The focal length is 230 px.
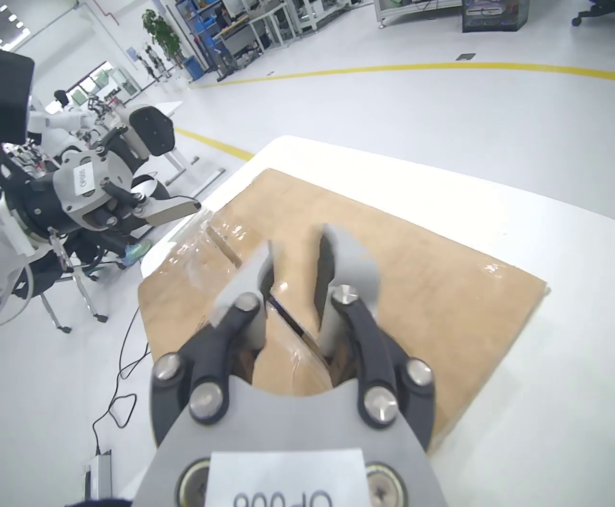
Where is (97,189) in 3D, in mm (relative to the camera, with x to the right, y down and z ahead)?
(-178, -54, 203)

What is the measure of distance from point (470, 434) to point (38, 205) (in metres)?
0.462

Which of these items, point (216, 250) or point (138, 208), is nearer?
point (138, 208)

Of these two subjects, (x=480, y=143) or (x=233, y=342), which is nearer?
(x=233, y=342)

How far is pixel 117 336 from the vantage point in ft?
4.738

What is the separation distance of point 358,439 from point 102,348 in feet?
6.424

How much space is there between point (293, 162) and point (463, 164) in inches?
40.60

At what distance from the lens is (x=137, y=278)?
1.719 m

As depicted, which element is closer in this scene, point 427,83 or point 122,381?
point 122,381

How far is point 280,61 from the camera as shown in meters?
3.478

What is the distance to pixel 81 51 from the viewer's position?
14.512ft

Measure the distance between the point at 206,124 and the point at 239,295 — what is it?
374.4cm

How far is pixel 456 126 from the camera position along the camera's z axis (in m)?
1.274

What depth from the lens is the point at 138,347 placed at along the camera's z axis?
1.321 meters

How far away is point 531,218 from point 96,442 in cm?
183.7

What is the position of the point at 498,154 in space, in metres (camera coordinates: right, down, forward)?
(1.016, -0.473, 1.063)

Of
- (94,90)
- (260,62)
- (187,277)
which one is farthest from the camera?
(94,90)

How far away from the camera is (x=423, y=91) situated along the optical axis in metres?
1.589

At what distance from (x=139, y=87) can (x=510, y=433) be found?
7611 mm

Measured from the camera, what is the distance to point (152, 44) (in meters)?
4.858

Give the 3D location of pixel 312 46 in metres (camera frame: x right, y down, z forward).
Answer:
(0.266, -3.035, 3.269)

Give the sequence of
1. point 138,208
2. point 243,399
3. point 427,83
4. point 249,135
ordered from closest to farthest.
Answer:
1. point 243,399
2. point 138,208
3. point 427,83
4. point 249,135

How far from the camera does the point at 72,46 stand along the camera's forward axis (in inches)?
168.22
